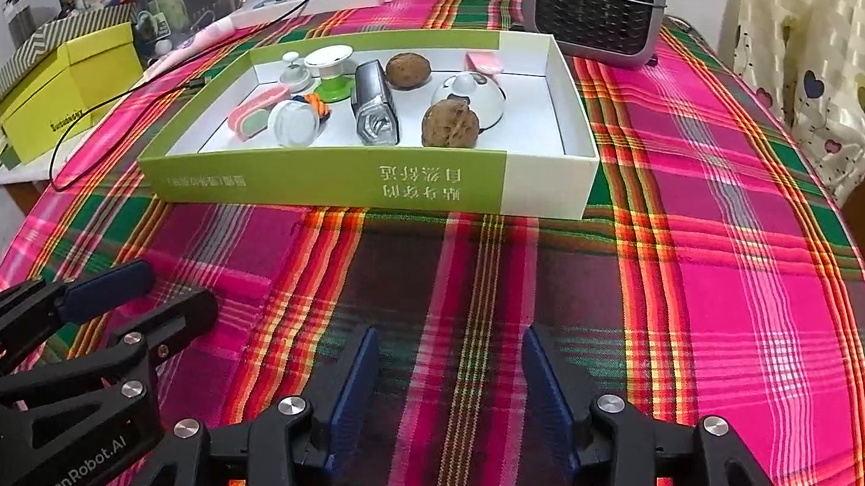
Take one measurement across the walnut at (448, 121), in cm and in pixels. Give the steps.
Real size ≈ 2.7 cm
Edges: (422, 121), (478, 121)
Apparent size = 478 − 422 = 56 px
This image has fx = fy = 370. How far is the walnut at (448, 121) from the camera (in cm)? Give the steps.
Distance = focal length × real size ÷ apparent size = 370 × 2.7 ÷ 56 = 17.8 cm
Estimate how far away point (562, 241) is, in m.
0.153
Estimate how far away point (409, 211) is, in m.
0.164
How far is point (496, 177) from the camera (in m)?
0.144
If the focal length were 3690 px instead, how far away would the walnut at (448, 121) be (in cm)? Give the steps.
Distance = focal length × real size ÷ apparent size = 3690 × 2.7 ÷ 56 = 177.9 cm
